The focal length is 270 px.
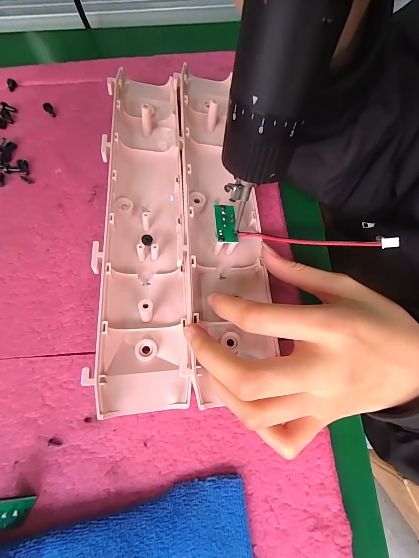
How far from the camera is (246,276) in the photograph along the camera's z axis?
0.19m

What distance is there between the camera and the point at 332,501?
0.463ft

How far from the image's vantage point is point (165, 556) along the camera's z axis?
5.15 inches

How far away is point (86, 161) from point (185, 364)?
197 millimetres

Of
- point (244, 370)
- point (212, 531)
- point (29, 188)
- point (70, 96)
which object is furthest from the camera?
point (70, 96)

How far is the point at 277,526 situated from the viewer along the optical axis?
0.455 ft

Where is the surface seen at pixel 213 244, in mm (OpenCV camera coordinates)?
(4, -26, 197)

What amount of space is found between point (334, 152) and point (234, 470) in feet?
0.67

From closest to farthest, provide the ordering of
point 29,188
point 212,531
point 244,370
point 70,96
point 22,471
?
1. point 244,370
2. point 212,531
3. point 22,471
4. point 29,188
5. point 70,96

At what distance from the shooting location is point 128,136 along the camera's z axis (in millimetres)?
242

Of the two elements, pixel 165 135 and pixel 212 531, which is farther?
pixel 165 135

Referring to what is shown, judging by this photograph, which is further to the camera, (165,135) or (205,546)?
(165,135)

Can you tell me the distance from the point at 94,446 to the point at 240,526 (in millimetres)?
90

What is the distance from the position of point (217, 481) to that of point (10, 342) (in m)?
0.15

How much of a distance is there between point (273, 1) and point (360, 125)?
10.9cm

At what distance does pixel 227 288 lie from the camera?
18.5 cm

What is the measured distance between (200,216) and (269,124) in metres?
0.11

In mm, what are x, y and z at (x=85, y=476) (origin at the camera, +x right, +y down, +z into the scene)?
(-68, 110, 154)

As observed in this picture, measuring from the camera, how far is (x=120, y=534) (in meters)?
0.13

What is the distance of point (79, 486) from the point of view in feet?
0.50

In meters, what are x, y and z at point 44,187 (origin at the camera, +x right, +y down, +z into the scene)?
(-0.136, -0.076, 0.230)

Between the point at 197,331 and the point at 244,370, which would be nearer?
the point at 244,370

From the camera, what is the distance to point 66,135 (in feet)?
0.82
